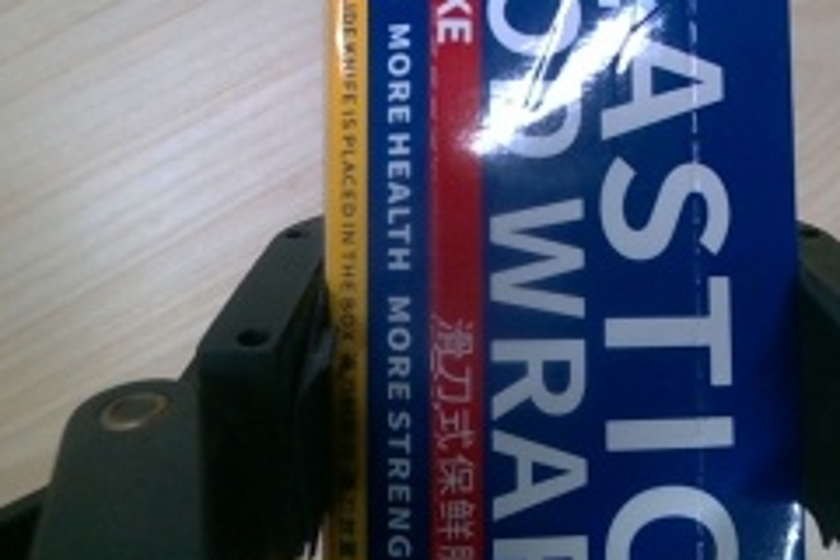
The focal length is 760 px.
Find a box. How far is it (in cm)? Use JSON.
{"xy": [561, 215], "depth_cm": 8.6}
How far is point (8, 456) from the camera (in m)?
0.216
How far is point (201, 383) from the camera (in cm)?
7.1
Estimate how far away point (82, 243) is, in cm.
21.7
